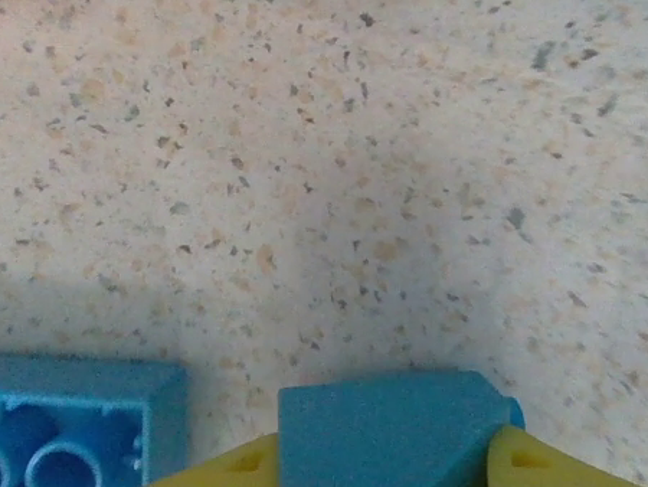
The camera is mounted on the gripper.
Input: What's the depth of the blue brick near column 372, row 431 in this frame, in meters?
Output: 0.087 m
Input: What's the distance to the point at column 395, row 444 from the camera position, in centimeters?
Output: 8.3 cm
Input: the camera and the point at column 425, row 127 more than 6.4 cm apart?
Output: yes
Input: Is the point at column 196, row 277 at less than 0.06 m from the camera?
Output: no
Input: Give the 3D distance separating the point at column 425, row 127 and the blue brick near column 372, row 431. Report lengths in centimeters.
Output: 5.9 cm
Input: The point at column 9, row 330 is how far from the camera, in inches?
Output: 4.8 in
